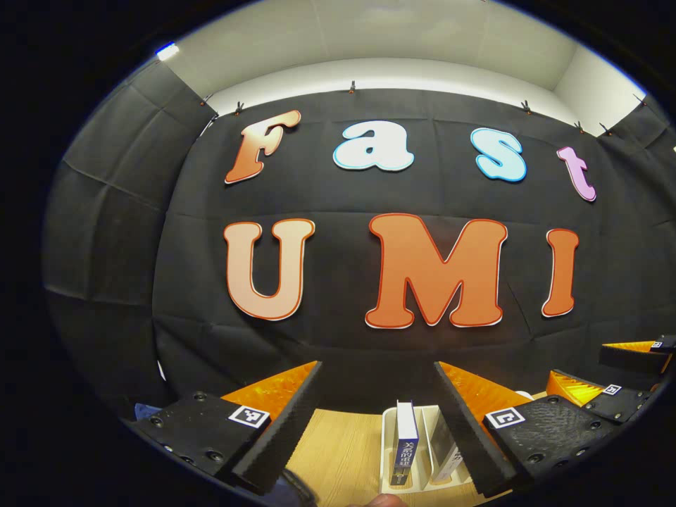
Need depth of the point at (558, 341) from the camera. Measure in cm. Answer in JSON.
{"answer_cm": 39.6}
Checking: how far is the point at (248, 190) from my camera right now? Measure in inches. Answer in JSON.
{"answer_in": 25.3}
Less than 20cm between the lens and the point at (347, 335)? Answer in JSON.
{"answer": false}
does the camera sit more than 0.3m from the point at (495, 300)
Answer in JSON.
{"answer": true}
